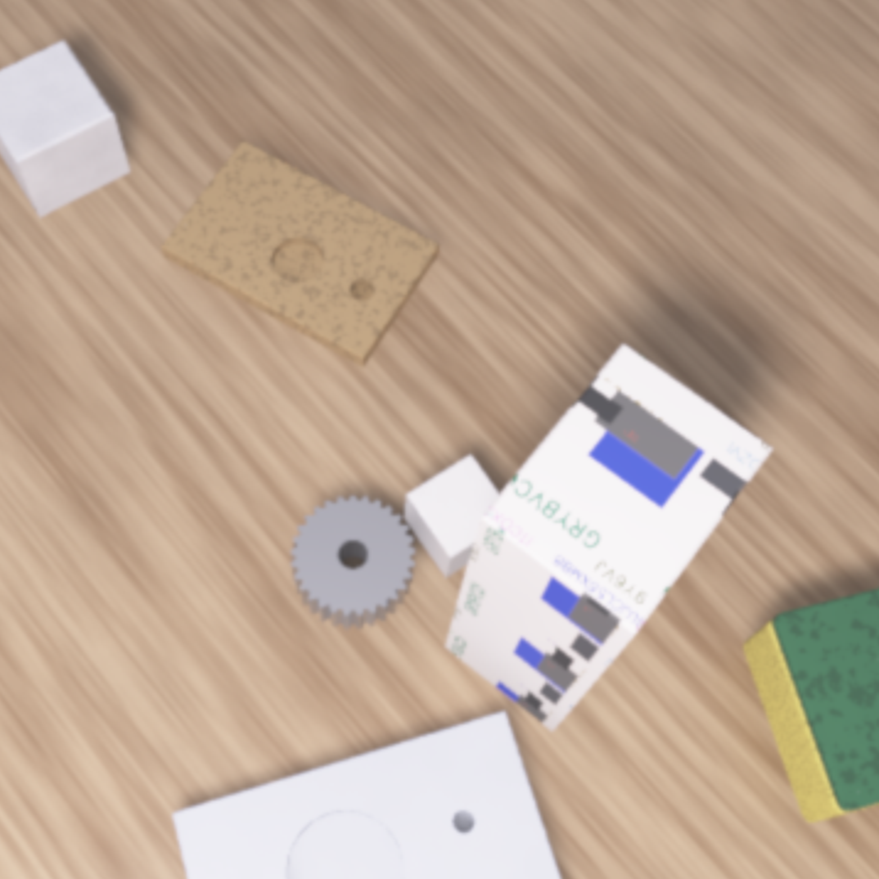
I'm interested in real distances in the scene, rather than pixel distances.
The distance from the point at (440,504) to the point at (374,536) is 24 mm.
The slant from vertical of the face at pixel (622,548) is 90 deg.
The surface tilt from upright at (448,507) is 90 deg.
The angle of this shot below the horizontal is 68 deg.
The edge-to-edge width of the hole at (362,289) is 9 mm.
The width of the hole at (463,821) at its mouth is 7 mm.
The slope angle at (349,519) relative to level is 0 deg.
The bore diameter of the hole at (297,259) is 19 mm.
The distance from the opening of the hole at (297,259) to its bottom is 5 mm.
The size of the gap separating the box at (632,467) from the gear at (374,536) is 20 mm.
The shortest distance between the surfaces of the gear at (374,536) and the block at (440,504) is 5 mm.
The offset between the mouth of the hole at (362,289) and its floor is 6 mm.
